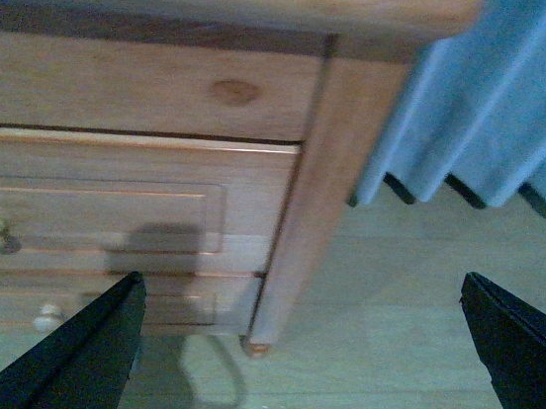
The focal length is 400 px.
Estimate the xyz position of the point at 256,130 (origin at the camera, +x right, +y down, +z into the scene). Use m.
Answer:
(-0.008, -0.036, 0.194)

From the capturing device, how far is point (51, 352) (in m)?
0.070

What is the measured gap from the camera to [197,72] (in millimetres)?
165

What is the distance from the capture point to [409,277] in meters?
0.654

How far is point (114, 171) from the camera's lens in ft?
0.689

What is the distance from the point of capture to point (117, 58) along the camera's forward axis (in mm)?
157

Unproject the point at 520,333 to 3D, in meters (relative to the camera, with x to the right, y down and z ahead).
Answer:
(0.051, 0.027, 0.081)

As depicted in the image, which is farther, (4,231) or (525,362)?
(4,231)

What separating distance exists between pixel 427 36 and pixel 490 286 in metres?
0.101

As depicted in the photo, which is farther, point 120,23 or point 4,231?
point 4,231

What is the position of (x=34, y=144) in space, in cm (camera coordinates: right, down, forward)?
(-11.8, -3.0, 19.3)

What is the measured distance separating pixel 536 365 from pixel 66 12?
175 mm

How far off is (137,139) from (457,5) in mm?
150

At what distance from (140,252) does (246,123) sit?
0.457ft

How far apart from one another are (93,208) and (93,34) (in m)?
0.117

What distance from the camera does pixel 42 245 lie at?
0.264 meters

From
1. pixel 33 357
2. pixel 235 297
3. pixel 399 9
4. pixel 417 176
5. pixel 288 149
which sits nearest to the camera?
pixel 33 357

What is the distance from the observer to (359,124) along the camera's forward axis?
0.193 metres

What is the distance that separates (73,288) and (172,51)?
0.243 meters

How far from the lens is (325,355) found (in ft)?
1.823

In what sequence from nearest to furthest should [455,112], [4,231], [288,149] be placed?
[288,149], [4,231], [455,112]

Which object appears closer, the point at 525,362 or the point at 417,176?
the point at 525,362

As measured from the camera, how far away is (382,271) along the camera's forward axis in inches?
25.76
